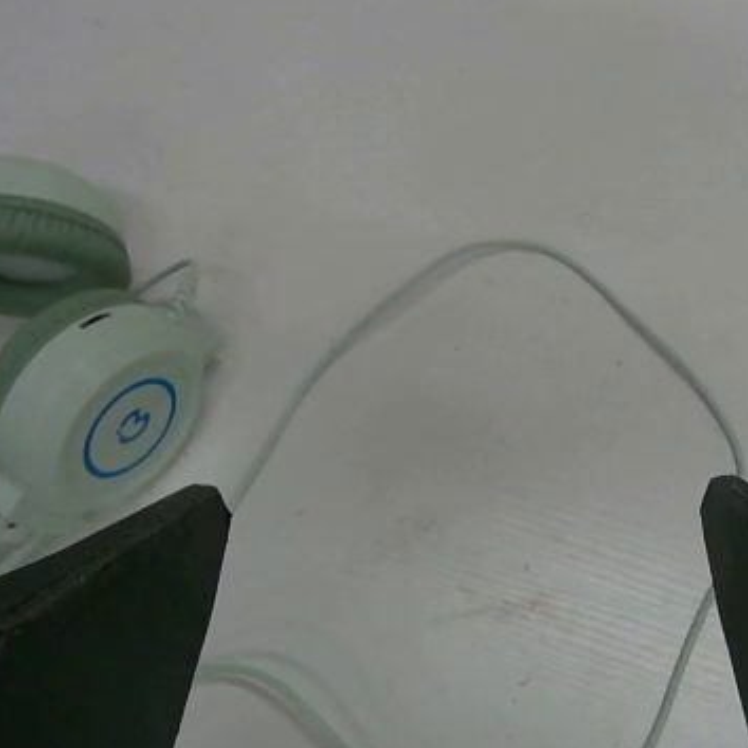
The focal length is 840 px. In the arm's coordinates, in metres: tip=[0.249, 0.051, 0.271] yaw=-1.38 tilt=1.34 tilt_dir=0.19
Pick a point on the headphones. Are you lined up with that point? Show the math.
Headphones: pixel (87, 404)
Spot straight below the gripper: (472, 686)
Offset right in the picture ≈ -0.155 m
Offset up in the picture ≈ 0.096 m
Picture right, in the arm's axes = (cos(yaw), sin(yaw)) = (cos(-1.38), sin(-1.38)) = (0.190, -0.982)
Picture up, in the arm's axes = (-sin(yaw), cos(yaw)) = (0.982, 0.190)
Move = offset right * picture right + offset up * picture up = -0.155 * (0.190, -0.982) + 0.096 * (0.982, 0.190) = (0.065, 0.170) m
Target = tip + move = (0.249, 0.051) + (0.065, 0.170) = (0.314, 0.221) m
Length of the move = sqrt(0.065^2 + 0.170^2) = 0.182 m
Lined up (within 0.02 m)? 0.182 >= 0.02, so no
